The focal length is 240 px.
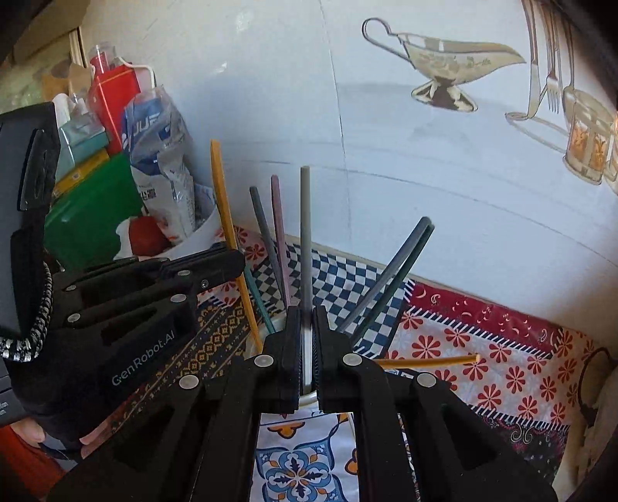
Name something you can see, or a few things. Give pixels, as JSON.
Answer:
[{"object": "yellow chopstick", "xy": [226, 220]}, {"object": "cup", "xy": [309, 398]}, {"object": "grey chopstick", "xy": [305, 239]}]

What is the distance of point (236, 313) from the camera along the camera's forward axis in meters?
0.344

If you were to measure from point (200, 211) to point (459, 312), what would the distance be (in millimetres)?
435

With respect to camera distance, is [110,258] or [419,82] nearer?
[419,82]

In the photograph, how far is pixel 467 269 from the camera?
0.751 ft

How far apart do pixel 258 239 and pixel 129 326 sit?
14.14 inches

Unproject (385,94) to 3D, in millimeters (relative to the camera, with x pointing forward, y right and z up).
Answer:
(162, 72, 138)

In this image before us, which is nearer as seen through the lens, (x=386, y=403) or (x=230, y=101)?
(x=386, y=403)

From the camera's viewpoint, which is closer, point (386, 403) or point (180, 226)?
point (386, 403)

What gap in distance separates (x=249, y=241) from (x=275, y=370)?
1.229 ft

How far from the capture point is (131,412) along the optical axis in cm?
23.2

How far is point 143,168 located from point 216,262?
228 mm

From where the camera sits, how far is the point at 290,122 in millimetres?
237

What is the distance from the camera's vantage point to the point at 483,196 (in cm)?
16.8

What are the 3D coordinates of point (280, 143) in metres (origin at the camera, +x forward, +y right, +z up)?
(0.265, -0.025, 0.135)

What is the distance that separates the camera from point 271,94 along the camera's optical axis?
22.0cm

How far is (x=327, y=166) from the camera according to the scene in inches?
9.98

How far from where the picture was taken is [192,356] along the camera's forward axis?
30.0 cm
